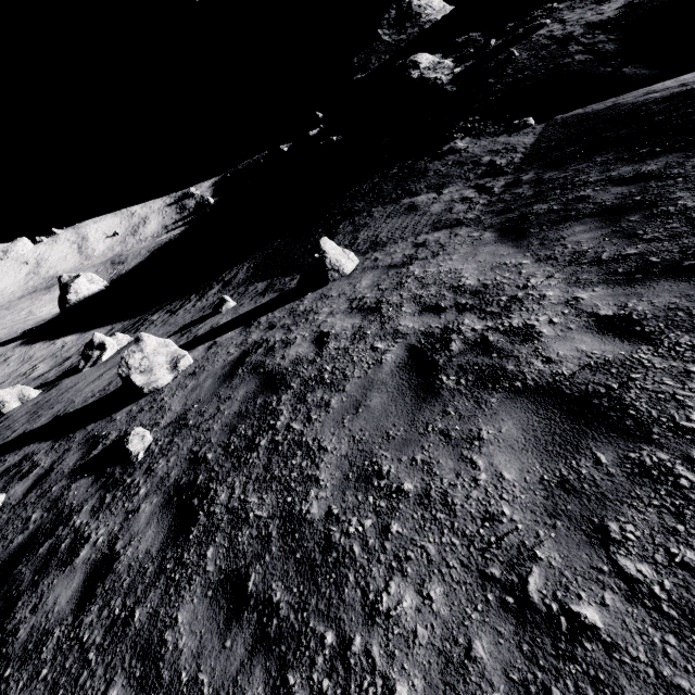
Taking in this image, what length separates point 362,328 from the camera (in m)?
5.68

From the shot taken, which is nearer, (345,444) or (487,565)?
(487,565)

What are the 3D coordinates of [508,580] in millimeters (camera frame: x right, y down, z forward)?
(946, 1367, 2039)

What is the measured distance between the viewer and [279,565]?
2.79 meters

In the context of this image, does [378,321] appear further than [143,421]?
No

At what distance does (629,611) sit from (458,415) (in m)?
1.68

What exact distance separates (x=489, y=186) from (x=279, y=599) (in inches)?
445

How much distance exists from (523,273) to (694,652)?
436 cm

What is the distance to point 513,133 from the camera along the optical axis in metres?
14.1

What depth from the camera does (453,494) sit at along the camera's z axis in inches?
103

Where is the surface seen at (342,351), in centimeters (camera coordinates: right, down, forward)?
(-7, 6, 526)

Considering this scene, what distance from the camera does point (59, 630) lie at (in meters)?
3.30

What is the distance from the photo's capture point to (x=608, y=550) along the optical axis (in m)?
1.95

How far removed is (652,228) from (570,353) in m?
2.57

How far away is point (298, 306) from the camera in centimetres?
856

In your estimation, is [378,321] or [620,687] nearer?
[620,687]

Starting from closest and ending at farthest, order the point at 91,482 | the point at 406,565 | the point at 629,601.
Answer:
the point at 629,601 < the point at 406,565 < the point at 91,482

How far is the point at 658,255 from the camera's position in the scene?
3.89 meters

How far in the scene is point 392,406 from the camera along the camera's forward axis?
3701 millimetres

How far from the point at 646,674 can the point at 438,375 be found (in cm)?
256

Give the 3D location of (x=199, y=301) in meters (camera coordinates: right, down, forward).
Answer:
(-7.44, -2.32, 17.44)

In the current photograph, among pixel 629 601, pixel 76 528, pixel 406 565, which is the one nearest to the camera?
pixel 629 601

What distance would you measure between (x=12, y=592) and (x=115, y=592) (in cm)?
183
